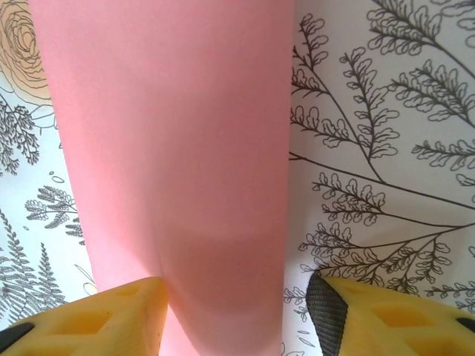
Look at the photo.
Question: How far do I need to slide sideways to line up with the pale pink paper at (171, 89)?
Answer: left by 1.9 cm

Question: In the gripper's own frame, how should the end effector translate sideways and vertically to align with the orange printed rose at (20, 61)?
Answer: left by 7.6 cm and up by 6.6 cm

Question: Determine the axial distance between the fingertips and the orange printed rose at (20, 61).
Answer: 3.7 cm

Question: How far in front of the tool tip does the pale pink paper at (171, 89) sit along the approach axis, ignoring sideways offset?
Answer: 0.9 cm

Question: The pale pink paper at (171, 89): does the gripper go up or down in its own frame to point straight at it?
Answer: up

